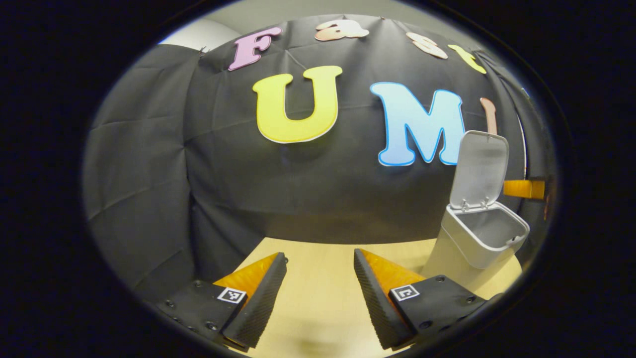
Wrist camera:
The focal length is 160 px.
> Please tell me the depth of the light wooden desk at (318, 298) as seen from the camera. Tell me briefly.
It's about 362 mm away.
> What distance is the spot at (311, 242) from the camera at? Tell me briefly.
I'd estimate 660 mm.
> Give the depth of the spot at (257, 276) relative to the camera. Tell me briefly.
About 93 mm from the camera.
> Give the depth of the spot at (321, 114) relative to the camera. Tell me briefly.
Roughly 505 mm from the viewpoint.
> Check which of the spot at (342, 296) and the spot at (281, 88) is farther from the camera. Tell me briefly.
The spot at (281, 88) is further.
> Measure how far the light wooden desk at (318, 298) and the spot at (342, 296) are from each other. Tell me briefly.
That's roughly 73 mm.
